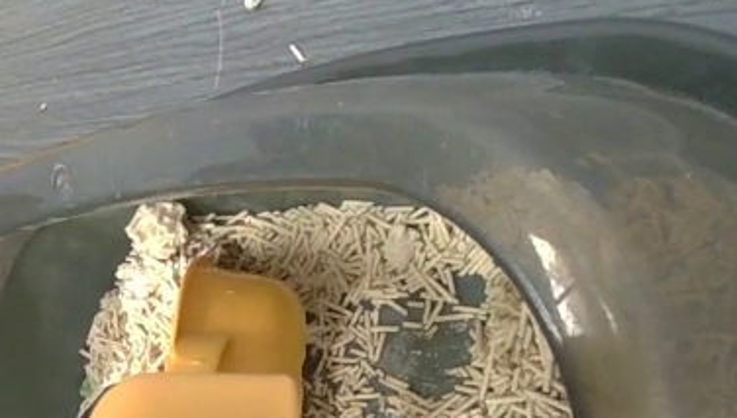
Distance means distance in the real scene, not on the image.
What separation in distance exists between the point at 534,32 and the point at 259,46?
0.102 metres

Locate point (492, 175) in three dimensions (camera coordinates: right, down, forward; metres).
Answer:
(0.015, -0.004, 0.111)

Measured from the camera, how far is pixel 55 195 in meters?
0.163

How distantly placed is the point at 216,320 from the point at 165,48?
6.45 inches

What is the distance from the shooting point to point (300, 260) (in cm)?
23.3

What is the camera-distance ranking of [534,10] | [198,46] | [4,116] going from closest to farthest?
[534,10], [198,46], [4,116]

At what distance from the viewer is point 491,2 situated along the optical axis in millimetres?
243

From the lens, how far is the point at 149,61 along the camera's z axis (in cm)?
33.0

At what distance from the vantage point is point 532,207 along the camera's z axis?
10.8 cm

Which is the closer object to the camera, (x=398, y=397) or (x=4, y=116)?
(x=398, y=397)

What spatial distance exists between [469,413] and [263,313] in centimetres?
5.5

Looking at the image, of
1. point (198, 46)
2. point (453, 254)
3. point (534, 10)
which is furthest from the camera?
point (198, 46)

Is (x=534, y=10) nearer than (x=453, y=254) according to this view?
No

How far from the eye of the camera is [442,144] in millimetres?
114

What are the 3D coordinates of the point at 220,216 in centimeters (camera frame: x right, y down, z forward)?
(-4.4, 0.2, 24.8)

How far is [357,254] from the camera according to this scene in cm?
22.5

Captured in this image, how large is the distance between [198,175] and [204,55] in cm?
18.4

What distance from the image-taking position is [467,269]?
0.209 metres

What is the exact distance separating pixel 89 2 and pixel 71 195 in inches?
9.02

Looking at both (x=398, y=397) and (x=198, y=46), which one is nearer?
(x=398, y=397)

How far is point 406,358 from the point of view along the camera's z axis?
216 mm

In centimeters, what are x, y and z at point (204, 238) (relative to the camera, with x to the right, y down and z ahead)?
(-4.9, 0.9, 25.0)
